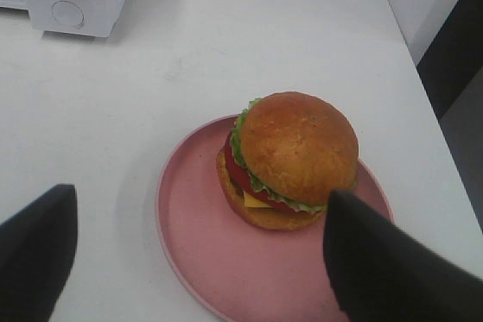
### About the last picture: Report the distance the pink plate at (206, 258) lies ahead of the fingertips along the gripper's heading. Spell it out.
One hundred seventy-two millimetres

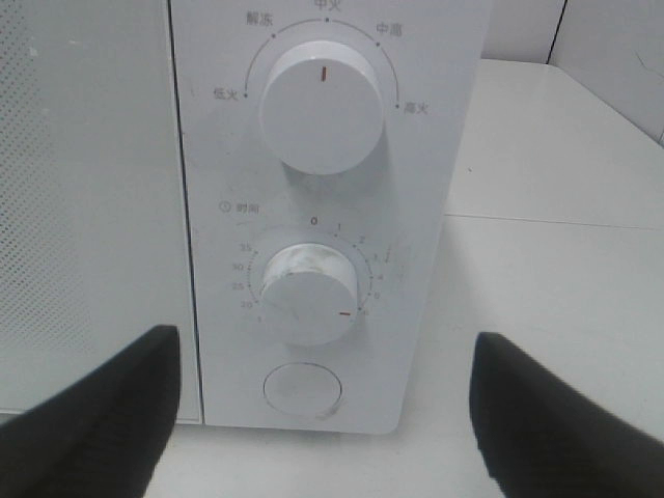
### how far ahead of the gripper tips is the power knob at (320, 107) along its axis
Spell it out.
Fifty-one millimetres

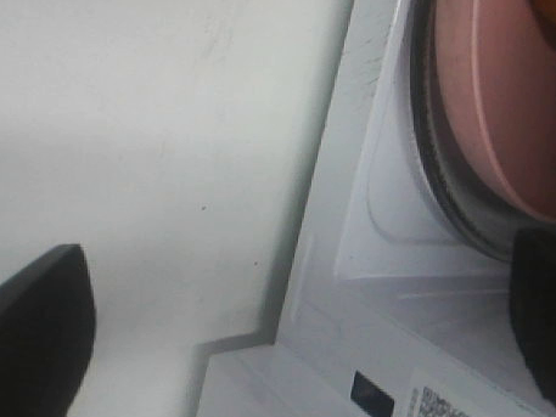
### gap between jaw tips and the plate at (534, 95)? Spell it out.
Two hundred nineteen millimetres

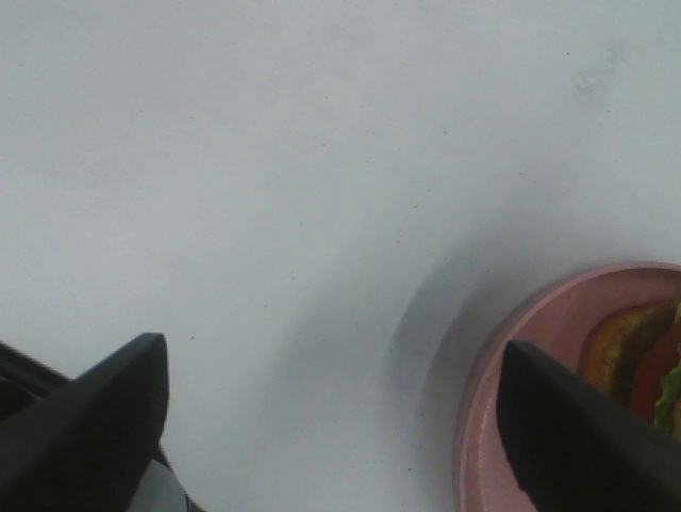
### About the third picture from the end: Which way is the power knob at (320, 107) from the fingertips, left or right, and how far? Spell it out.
Left by three millimetres

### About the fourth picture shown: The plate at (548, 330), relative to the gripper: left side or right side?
Right

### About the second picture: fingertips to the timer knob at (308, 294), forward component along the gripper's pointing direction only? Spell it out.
Sixty-three millimetres

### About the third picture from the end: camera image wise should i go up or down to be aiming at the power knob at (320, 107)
Up

